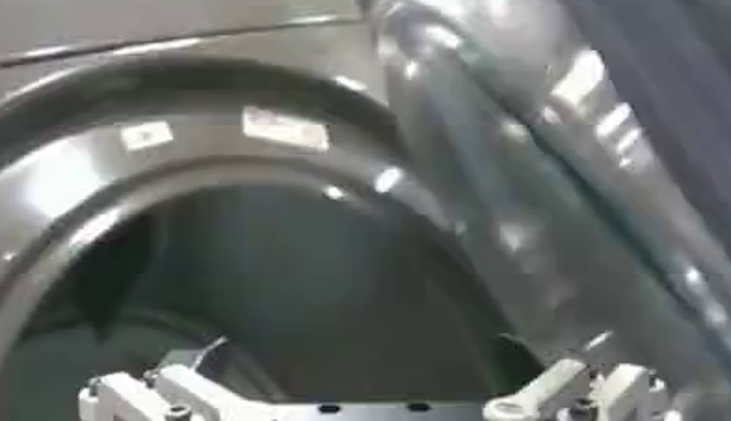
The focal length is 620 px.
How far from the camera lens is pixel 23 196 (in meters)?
0.349

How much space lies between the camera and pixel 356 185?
0.489 m

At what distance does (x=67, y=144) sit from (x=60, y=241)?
0.068 metres

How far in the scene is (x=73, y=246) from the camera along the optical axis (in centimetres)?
35.5

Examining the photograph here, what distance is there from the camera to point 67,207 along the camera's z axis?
0.362 m

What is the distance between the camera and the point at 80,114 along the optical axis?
396mm

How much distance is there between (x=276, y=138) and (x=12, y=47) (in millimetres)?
191

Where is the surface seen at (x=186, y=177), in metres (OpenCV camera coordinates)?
(-0.124, -0.023, 0.418)

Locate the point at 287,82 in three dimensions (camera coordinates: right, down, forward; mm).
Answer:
(-63, -102, 489)

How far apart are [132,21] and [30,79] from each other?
0.101 m

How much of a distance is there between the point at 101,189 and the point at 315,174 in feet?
0.529

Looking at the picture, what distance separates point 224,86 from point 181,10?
80mm

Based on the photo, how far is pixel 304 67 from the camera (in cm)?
49.7

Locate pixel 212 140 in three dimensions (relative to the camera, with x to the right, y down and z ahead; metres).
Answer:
(-0.112, -0.051, 0.444)

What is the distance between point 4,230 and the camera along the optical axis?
1.098ft

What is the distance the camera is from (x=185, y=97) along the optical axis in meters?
0.447

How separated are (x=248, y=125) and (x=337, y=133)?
0.264 feet

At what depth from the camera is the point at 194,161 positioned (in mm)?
427
